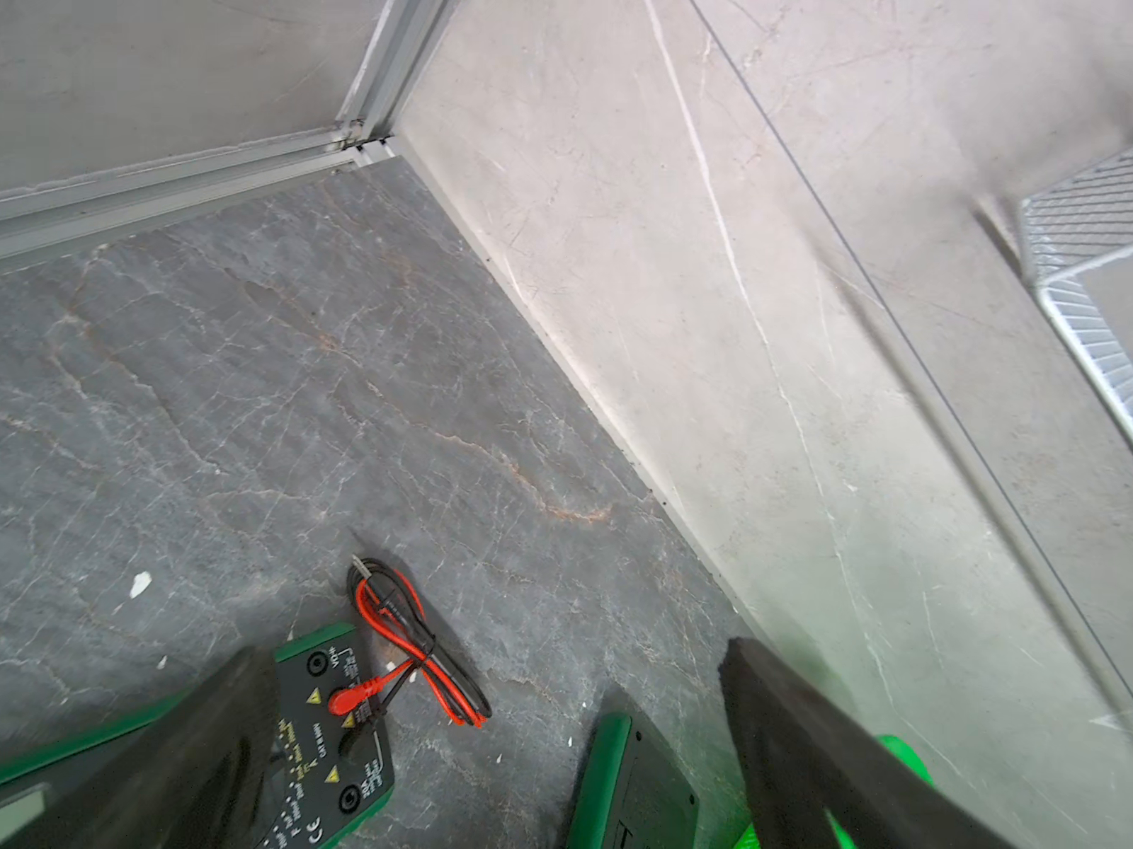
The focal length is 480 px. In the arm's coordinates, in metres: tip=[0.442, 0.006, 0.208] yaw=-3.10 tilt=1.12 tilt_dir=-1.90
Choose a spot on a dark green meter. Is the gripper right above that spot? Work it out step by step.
Dark green meter: pixel (329, 720)
Going straight down, the gripper lands at: (262, 690)
Offset right in the picture ~ 0.026 m
Offset up in the picture ~ -0.012 m
Picture right, in the arm's axes = (cos(yaw), sin(yaw)) = (cos(-3.10), sin(-3.10)) = (-0.999, -0.042)
Picture up, in the arm's axes = (-sin(yaw), cos(yaw)) = (0.042, -0.999)
Move = offset right * picture right + offset up * picture up = 0.026 * (-0.999, -0.042) + (-0.012) * (0.042, -0.999) = (-0.026, 0.011) m
Goal = tip + move = (0.442, 0.006) + (-0.026, 0.011) = (0.416, 0.017) m
Distance to move = sqrt((-0.026)**2 + 0.011**2) = 0.028 m
Lined up (within 0.02 m)? 0.028 >= 0.02, so no
